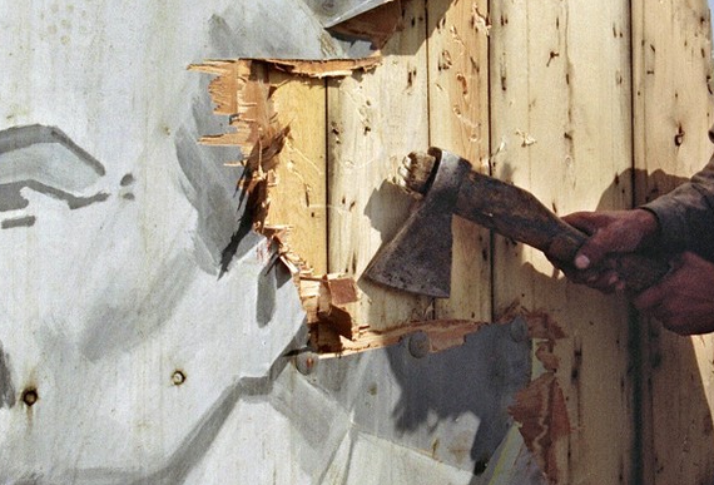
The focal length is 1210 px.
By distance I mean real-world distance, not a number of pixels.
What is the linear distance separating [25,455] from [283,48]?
927 millimetres

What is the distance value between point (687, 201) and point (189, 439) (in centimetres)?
151

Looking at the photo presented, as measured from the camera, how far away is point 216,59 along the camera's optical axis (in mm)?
2401

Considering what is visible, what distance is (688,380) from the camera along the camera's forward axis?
349 cm

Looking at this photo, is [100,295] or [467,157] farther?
[467,157]

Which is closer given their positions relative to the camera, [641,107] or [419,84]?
[419,84]

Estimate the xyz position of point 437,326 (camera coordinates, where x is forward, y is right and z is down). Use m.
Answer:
(2.85, 0.19, 0.20)

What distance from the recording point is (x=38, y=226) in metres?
2.19

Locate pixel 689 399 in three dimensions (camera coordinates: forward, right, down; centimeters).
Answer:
(350, 98, 46)

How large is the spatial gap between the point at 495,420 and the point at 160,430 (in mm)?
940

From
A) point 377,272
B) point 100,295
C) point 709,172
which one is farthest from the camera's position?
point 709,172

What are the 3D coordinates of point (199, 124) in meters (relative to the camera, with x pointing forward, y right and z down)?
(2.38, -0.30, -0.23)

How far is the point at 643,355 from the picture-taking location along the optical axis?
3.36m

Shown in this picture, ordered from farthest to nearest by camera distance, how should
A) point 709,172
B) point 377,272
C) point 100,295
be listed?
point 709,172 > point 377,272 > point 100,295

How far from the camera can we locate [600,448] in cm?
324

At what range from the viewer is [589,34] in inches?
126

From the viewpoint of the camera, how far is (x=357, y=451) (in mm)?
2667

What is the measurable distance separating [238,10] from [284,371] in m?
0.74

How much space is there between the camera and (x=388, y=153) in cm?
275

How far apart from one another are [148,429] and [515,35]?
134cm

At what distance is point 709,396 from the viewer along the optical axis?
3571 millimetres

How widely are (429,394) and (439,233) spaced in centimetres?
37

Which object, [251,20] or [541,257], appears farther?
[541,257]
